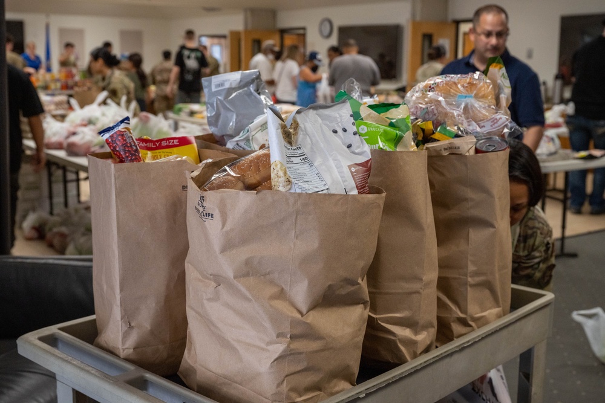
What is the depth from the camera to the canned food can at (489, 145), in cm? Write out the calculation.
Opposite edges: (475, 146), (507, 142)
True size across the line of sight ≈ 5.3 cm
Size in the image = √((507 − 475)² + (146 − 142)²) = 32 px
Focal length ≈ 630 px
Depth = focal length × true size ÷ size in the image = 630 × 5.3 ÷ 32 = 104.3 cm
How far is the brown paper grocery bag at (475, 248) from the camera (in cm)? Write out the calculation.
Opposite edges: (460, 154), (469, 333)
True size across the line of sight ≈ 28.1 cm
Size in the image = √((469 − 460)² + (333 − 154)²) = 179 px
Depth = focal length × true size ÷ size in the image = 630 × 28.1 ÷ 179 = 98.9 cm
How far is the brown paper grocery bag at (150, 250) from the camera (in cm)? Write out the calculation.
Opposite edges: (171, 160), (157, 374)
True size across the line of sight ≈ 30.6 cm
Size in the image = √((171 − 157)² + (374 − 160)²) = 214 px
Depth = focal length × true size ÷ size in the image = 630 × 30.6 ÷ 214 = 90.1 cm
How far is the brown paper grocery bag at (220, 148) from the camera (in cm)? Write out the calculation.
Opposite edges: (196, 141), (254, 151)
True size across the line of sight ≈ 9.7 cm
Size in the image = √((254 − 196)² + (151 − 141)²) = 59 px
Depth = focal length × true size ÷ size in the image = 630 × 9.7 ÷ 59 = 103.6 cm
